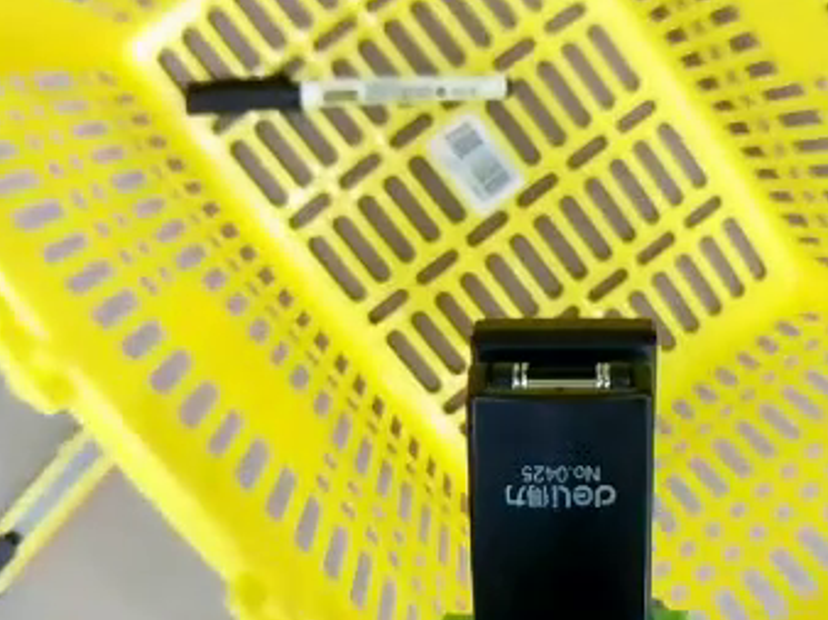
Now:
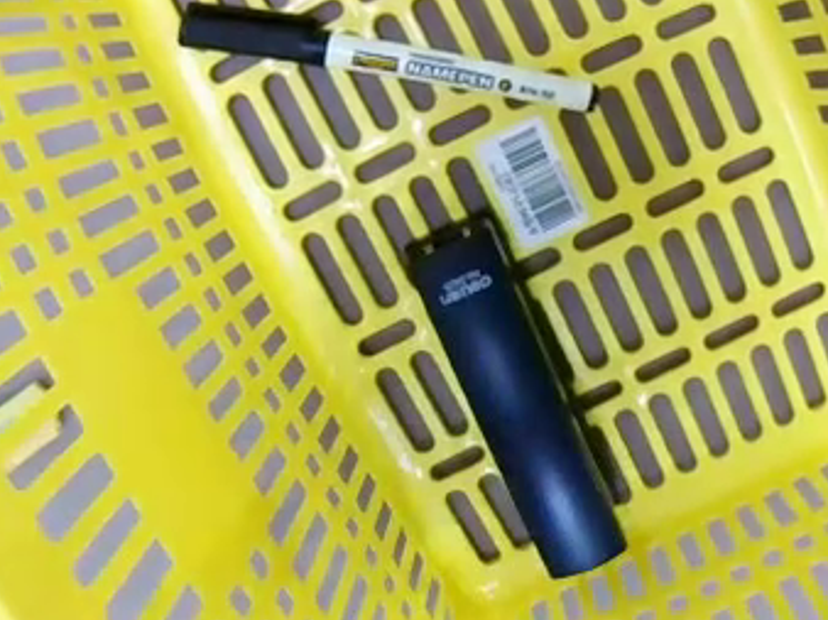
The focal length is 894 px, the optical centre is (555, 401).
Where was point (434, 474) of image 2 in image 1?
[447, 409]
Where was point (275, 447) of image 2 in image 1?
[322, 390]
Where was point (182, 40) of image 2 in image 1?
[188, 111]
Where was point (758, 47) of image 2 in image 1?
[623, 25]
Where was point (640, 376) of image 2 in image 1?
[591, 297]
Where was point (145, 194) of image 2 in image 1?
[189, 218]
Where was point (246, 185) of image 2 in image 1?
[256, 208]
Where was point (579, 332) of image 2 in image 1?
[536, 272]
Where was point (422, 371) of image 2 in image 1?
[421, 327]
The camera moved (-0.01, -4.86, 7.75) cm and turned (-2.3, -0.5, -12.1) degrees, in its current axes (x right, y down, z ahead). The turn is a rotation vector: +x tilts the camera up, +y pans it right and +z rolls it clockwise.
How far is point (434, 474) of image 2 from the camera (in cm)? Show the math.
Same point in image 1: (447, 409)
Lens distortion: small
With the camera's turn undone = (447, 409) rotated by (2.3, 0.5, 12.1) degrees = (459, 351)
Disparity in y = 351 - 474 = -123 px
Pixels from centre = 351 - 401 = -50 px
Depth = (focal length × move down - pixels from centre × move ahead) / disparity = (894 × (-4.86) - (-50) × 7.75) / (-123) = (-4344.84 - (-387.5)) / (-123) = -3957.34 / (-123) = 32.2 cm
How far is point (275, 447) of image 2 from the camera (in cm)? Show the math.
Same point in image 1: (322, 390)
Lens distortion: too large to triangulate
Estimated depth ≈ 24.8 cm
